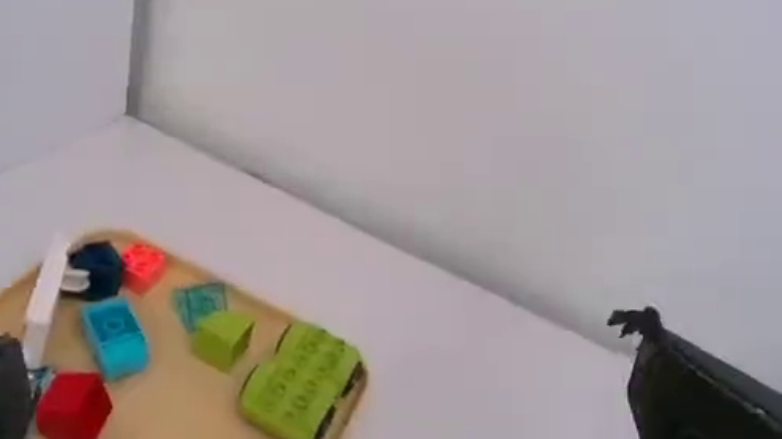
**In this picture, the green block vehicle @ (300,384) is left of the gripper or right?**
left

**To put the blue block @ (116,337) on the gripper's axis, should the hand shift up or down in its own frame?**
down

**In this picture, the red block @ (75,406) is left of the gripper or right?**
left

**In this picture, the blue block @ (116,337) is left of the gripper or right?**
left

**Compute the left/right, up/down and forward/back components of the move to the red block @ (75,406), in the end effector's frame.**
15.1 cm left, 23.0 cm down and 18.8 cm forward

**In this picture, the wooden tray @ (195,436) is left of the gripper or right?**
left

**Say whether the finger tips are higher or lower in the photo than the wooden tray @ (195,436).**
higher

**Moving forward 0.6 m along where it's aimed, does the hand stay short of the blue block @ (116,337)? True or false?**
false

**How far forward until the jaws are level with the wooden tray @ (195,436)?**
20.4 cm

